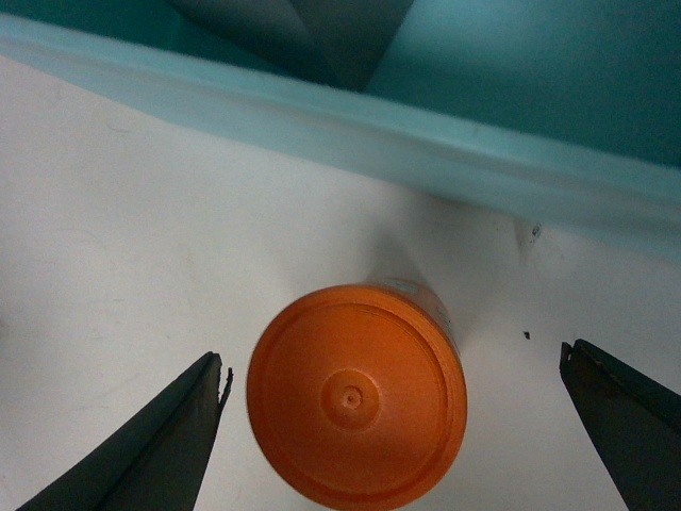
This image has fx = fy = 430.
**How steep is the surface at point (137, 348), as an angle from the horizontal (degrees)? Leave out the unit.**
0

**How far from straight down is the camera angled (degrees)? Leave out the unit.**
13

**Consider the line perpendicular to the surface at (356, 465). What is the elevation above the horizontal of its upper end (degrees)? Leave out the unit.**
89

